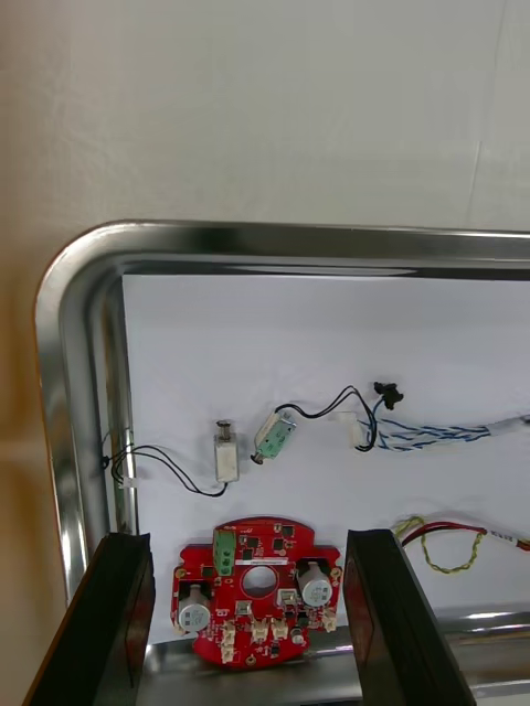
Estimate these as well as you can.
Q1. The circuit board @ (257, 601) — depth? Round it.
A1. around 9 inches

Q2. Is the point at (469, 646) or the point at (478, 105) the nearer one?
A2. the point at (478, 105)

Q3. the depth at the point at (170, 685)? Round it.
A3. around 9 inches

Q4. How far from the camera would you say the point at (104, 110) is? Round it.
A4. around 7 inches

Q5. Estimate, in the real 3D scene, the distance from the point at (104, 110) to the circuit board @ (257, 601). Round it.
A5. around 10 inches

